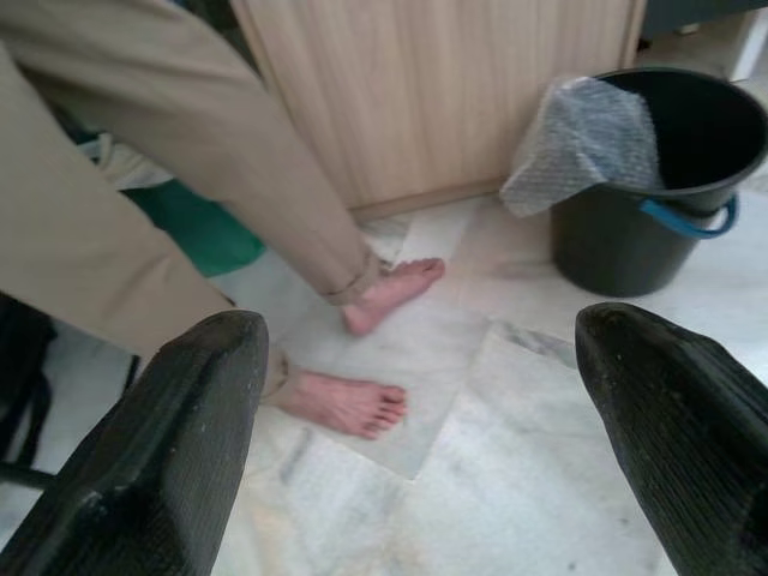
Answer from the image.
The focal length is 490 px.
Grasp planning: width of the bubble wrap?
around 224 millimetres
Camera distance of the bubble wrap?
around 689 millimetres
